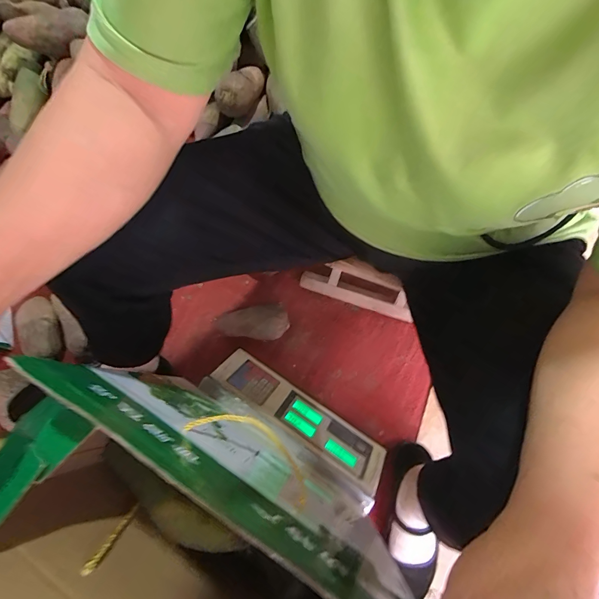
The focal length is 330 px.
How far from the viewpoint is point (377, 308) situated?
0.683 metres

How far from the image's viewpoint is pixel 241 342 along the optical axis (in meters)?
0.671

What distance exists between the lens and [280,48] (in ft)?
0.736

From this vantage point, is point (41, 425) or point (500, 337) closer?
point (41, 425)

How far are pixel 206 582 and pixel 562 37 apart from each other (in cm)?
50.7

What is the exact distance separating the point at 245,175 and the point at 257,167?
0.051 ft

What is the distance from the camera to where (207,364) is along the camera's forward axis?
0.647 m

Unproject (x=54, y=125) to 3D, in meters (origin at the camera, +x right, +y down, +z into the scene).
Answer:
(-0.170, -0.121, 0.231)

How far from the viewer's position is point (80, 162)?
23.2 cm

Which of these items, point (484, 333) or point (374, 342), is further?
point (374, 342)

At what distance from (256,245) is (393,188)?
16.9 centimetres

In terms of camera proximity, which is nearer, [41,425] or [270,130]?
[41,425]

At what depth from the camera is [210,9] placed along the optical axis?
0.684 feet

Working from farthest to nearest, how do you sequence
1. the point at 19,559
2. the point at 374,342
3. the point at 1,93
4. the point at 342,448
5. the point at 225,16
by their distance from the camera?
the point at 1,93 > the point at 374,342 > the point at 342,448 > the point at 19,559 > the point at 225,16

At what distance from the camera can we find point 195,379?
0.633 metres

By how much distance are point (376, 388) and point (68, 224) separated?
1.872ft

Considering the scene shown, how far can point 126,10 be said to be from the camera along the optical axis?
0.667ft

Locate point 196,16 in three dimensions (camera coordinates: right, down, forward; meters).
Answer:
(-0.064, -0.177, 0.208)

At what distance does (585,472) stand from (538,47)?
0.214m

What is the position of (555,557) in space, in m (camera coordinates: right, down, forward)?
(0.117, 0.118, 0.152)

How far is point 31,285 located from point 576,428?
0.359m

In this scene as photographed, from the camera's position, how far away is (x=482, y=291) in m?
0.456

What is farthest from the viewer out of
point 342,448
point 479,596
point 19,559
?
point 342,448
